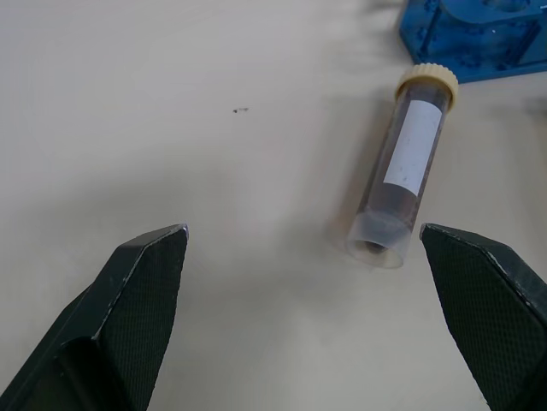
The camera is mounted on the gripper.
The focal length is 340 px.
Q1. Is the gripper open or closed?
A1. The gripper is open.

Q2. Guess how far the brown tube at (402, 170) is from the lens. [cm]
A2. About 15.7 centimeters.

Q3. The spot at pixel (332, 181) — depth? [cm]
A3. Its depth is about 18.1 centimeters.

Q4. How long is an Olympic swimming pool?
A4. 50 metres

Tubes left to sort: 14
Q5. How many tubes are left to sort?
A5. 14 tubes

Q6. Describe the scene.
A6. A clear, capped tube with a blank white label and dark contents lies on a pale surface. Two black gripper fingers come in from the lower corners, and part of a blue plastic object shows at the top right. There is also a small dark mark on the surface.

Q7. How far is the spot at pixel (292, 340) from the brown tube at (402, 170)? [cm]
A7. Around 9.0 centimeters.

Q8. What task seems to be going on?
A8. The gripper seems to be handling or approaching a capped tube, perhaps to pick it up or after setting it down.

